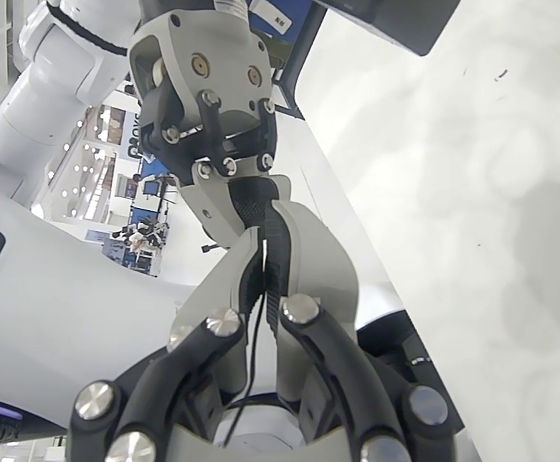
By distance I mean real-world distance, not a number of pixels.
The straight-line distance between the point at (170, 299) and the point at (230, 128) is 13.0 inches.
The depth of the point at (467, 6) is 13.3 inches.
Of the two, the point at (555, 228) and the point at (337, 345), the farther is the point at (555, 228).
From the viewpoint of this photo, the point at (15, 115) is 14.7 inches away.
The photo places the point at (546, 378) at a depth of 8.7 inches.
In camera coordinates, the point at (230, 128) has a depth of 7.3 inches.
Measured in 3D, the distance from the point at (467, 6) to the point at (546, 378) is 13.4 inches.
